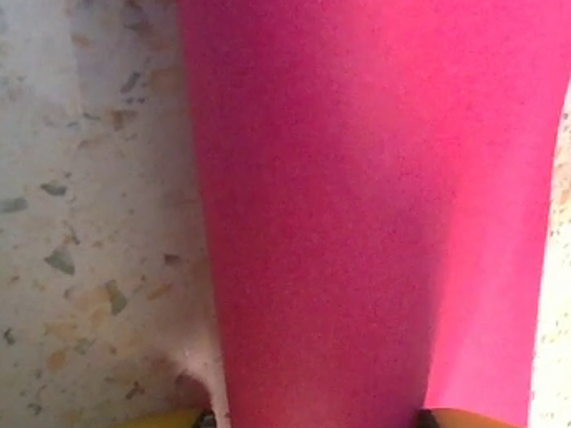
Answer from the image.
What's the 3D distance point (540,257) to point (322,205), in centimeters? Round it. approximately 8 cm
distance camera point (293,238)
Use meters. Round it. approximately 0.07 m
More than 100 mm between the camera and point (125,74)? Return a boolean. false
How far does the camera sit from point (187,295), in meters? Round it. approximately 0.08 m
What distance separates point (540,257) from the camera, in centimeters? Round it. approximately 14 cm
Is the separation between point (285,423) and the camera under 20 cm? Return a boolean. true
